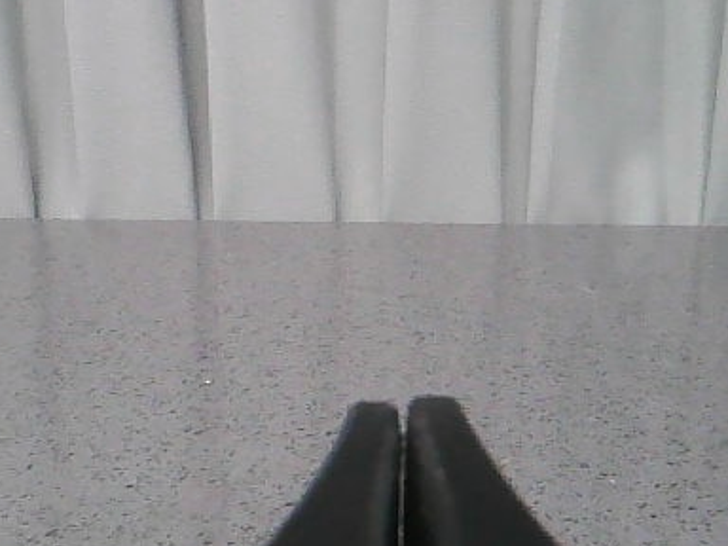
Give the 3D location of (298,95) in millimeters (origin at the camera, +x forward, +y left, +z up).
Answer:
(759, 54, 145)

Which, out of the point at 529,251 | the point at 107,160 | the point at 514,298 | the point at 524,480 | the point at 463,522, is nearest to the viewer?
the point at 463,522

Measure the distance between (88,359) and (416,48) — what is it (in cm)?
36.3

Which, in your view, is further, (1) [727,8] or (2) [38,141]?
(2) [38,141]

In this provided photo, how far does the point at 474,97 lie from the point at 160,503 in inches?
18.40

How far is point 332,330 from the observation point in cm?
56.0

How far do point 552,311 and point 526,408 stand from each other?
0.450ft

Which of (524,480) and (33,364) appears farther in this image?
(33,364)

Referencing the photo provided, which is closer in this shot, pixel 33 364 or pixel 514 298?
pixel 33 364

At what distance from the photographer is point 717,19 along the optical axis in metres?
0.732

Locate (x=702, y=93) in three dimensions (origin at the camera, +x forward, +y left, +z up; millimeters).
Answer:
(753, -276, 147)

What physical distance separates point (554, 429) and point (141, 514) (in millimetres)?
188

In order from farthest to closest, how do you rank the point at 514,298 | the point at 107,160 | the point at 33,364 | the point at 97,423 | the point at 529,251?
the point at 107,160, the point at 529,251, the point at 514,298, the point at 33,364, the point at 97,423

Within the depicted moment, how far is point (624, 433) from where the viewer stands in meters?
0.436

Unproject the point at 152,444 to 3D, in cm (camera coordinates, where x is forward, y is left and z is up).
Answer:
(43.2, 9.5, -7.7)

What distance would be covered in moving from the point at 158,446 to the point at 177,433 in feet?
0.045

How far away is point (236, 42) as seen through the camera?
0.743 meters

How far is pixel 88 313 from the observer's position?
0.592 metres

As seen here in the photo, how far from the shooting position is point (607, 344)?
53.7 centimetres

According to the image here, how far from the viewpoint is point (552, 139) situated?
755 mm

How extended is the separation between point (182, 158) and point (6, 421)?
0.363 m

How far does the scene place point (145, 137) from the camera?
0.771 meters

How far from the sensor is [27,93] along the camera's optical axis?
77.9 centimetres
